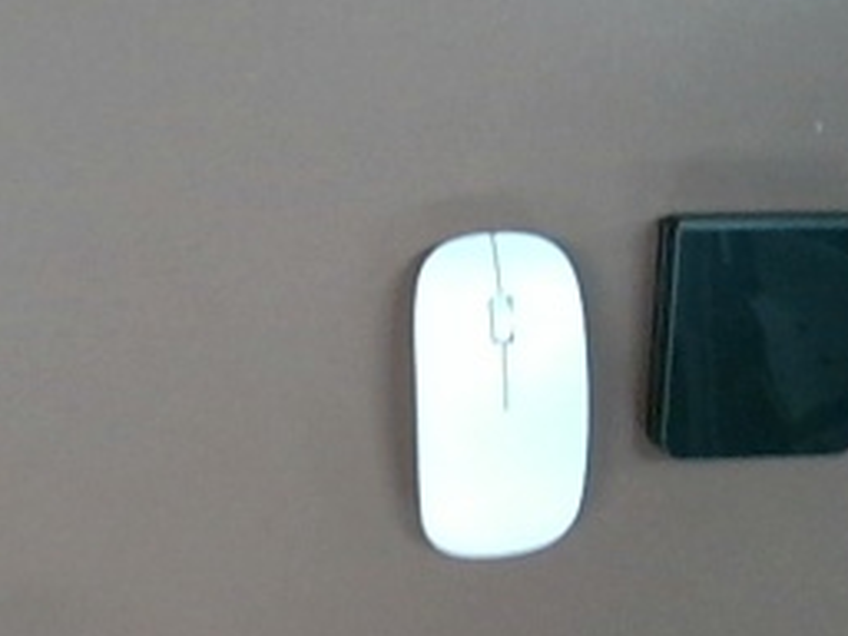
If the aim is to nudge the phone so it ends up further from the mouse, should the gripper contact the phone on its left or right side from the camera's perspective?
Left.
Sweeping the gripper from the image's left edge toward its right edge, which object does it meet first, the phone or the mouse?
The mouse.
